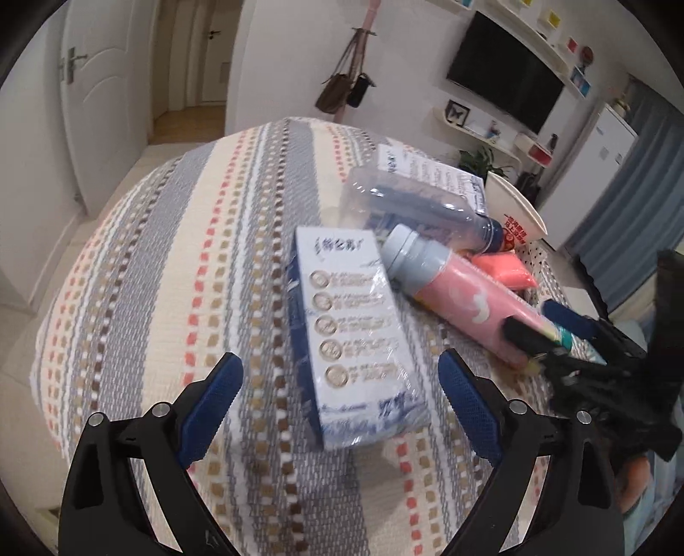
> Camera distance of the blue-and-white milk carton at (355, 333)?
About 13.4 centimetres.
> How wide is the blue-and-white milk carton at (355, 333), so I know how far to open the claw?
About 6.0 centimetres.
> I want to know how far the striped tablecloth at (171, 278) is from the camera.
About 15.8 centimetres.
